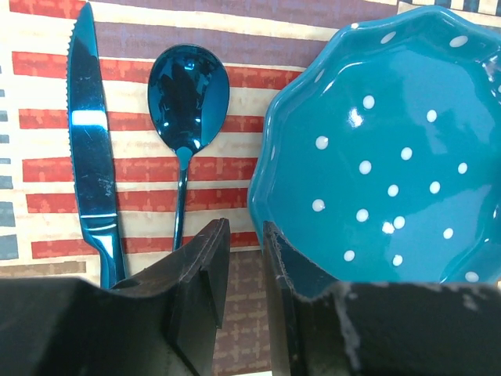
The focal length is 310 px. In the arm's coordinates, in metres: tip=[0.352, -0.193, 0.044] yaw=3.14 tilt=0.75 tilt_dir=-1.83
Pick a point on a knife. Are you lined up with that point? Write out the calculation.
Knife: pixel (88, 121)
Where the gripper would land if lowered straight down: (234, 209)
Offset right in the image: about -0.074 m
Offset up in the image: about 0.050 m
Image right, in the arm's axes = (cos(yaw), sin(yaw)) = (cos(3.14), sin(3.14)) = (-1.000, 0.002)
Image up, in the arm's axes = (-sin(yaw), cos(yaw)) = (-0.002, -1.000)
Move = offset right * image right + offset up * image up = -0.074 * (-1.000, 0.002) + 0.050 * (-0.002, -1.000) = (0.074, -0.050) m
New position = tip + move = (0.352, -0.193) + (0.074, -0.050) = (0.426, -0.243) m
Distance to move = sqrt(0.074^2 + (-0.050)^2) = 0.089 m
Lined up (within 0.02 m)? 0.089 >= 0.02, so no
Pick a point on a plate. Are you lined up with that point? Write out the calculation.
Plate: pixel (376, 176)
Where the gripper would land if lowered straight down: (234, 209)
Offset right in the image: about 0.089 m
Offset up in the image: about 0.018 m
Image right, in the arm's axes = (cos(yaw), sin(yaw)) = (cos(3.14), sin(3.14)) = (-1.000, 0.002)
Image up, in the arm's axes = (-sin(yaw), cos(yaw)) = (-0.002, -1.000)
Move = offset right * image right + offset up * image up = 0.089 * (-1.000, 0.002) + 0.018 * (-0.002, -1.000) = (-0.089, -0.018) m
New position = tip + move = (0.352, -0.193) + (-0.089, -0.018) = (0.263, -0.211) m
Distance to move = sqrt((-0.089)^2 + (-0.018)^2) = 0.091 m
Lined up (within 0.02 m)? 0.091 >= 0.02, so no
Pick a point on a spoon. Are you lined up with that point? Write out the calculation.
Spoon: pixel (189, 84)
Where the gripper would land if lowered straight down: (234, 209)
Offset right in the image: about -0.024 m
Offset up in the image: about 0.066 m
Image right, in the arm's axes = (cos(yaw), sin(yaw)) = (cos(3.14), sin(3.14)) = (-1.000, 0.002)
Image up, in the arm's axes = (-sin(yaw), cos(yaw)) = (-0.002, -1.000)
Move = offset right * image right + offset up * image up = -0.024 * (-1.000, 0.002) + 0.066 * (-0.002, -1.000) = (0.024, -0.066) m
New position = tip + move = (0.352, -0.193) + (0.024, -0.066) = (0.376, -0.259) m
Distance to move = sqrt(0.024^2 + (-0.066)^2) = 0.070 m
Lined up (within 0.02 m)? 0.070 >= 0.02, so no
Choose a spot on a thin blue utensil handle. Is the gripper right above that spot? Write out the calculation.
Thin blue utensil handle: pixel (183, 172)
Where the gripper would land if lowered straight down: (234, 209)
Offset right in the image: about -0.028 m
Offset up in the image: about 0.023 m
Image right, in the arm's axes = (cos(yaw), sin(yaw)) = (cos(3.14), sin(3.14)) = (-1.000, 0.002)
Image up, in the arm's axes = (-sin(yaw), cos(yaw)) = (-0.002, -1.000)
Move = offset right * image right + offset up * image up = -0.028 * (-1.000, 0.002) + 0.023 * (-0.002, -1.000) = (0.028, -0.023) m
New position = tip + move = (0.352, -0.193) + (0.028, -0.023) = (0.380, -0.216) m
Distance to move = sqrt(0.028^2 + (-0.023)^2) = 0.036 m
Lined up (within 0.02 m)? 0.036 >= 0.02, so no
